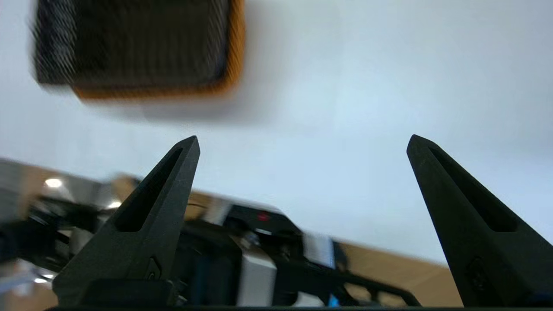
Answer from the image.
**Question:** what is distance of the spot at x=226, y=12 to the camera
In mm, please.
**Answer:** Approx. 376 mm.

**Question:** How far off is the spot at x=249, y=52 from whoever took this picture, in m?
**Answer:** Approx. 0.474 m.

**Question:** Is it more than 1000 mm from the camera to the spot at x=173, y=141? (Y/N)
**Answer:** N.

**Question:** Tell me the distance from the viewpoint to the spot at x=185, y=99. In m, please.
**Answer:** Approx. 0.504 m.

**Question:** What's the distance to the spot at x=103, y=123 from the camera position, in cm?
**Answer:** Approx. 55.7 cm.

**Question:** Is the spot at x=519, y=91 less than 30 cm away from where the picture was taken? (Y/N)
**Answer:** N.

